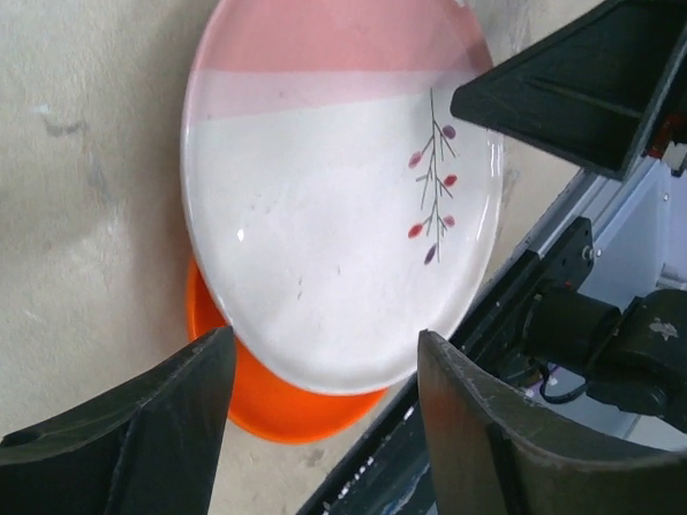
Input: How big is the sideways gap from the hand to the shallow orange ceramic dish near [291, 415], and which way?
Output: 0.9 inches to the left
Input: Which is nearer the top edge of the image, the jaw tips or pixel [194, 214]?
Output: Pixel [194, 214]
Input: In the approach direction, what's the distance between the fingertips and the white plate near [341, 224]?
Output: Roughly 3.2 inches
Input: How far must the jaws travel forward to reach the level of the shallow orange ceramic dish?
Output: Roughly 1.0 inches
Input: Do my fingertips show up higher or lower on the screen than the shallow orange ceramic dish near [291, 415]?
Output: Higher
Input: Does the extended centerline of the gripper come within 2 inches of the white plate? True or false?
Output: True
